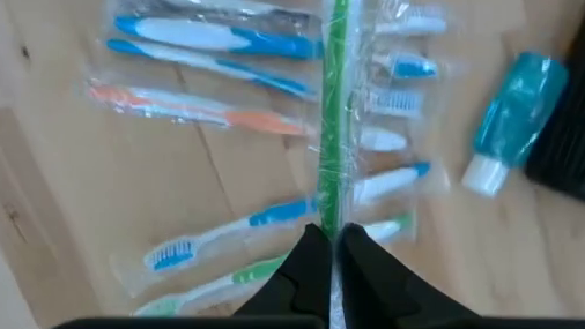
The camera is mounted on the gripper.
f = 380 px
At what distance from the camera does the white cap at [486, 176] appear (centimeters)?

23.0 centimeters

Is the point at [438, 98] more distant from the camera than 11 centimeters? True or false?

True

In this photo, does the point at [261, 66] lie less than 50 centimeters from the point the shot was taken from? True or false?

True

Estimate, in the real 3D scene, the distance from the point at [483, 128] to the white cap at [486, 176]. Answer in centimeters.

3.1 centimeters

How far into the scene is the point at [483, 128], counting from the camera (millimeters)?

237 millimeters

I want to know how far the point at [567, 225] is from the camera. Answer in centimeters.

26.0 centimeters

